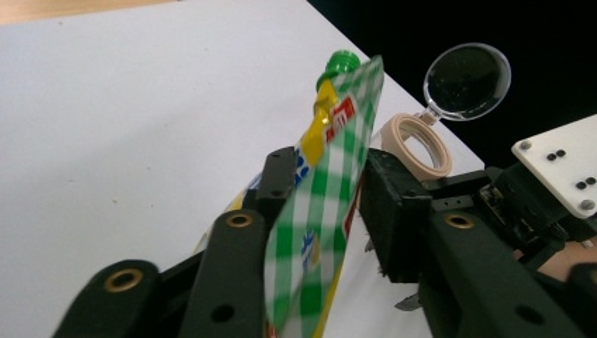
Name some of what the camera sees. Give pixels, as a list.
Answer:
- jar (414, 144)
- pouch (352, 90)

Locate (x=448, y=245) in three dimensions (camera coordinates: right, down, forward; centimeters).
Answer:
(3.2, 1.6, 6.3)

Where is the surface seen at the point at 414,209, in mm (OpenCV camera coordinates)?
(29, 10, 75)

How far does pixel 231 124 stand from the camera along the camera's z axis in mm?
331

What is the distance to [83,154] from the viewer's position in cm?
24.0

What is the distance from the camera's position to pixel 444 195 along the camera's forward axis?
0.24 m

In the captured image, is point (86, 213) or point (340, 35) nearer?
point (86, 213)

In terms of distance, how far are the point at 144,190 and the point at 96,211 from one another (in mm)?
37

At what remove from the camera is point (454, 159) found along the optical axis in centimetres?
51.4

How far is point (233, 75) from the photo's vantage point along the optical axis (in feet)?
1.23

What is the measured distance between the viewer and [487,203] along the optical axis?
0.729ft

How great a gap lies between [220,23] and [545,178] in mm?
407

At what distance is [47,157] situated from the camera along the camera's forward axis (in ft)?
0.74

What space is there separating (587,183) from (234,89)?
0.32 metres

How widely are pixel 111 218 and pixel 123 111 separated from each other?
0.348ft

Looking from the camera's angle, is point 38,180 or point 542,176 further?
point 38,180

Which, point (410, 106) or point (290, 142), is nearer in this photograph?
point (290, 142)

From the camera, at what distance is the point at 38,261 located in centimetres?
19.1
